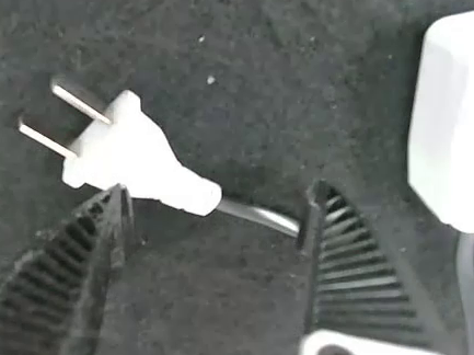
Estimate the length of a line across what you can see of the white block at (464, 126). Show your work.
Actual size ≈ 5.5 cm
Edge pixels: (464, 13), (464, 231)
Size in pixels = 231 − 13 = 218 px
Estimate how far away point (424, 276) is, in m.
0.163
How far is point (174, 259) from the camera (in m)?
0.142
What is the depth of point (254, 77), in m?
0.116
